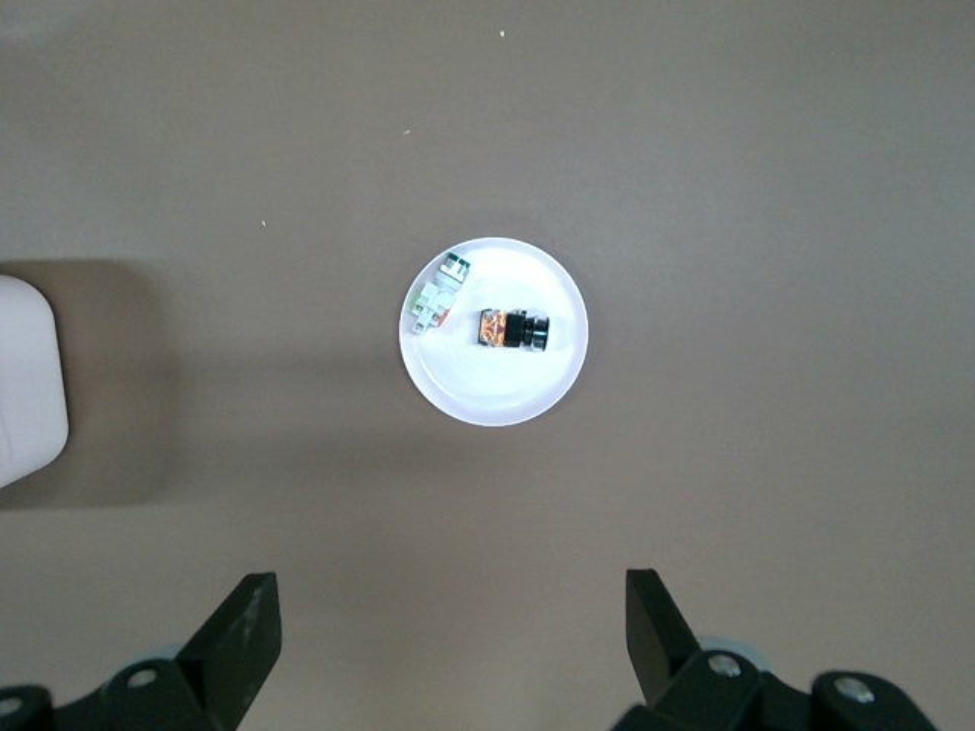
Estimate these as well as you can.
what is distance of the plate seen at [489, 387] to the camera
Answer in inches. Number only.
23.5
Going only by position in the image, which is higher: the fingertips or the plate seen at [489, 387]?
the plate seen at [489, 387]
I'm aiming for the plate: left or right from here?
right
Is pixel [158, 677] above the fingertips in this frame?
no
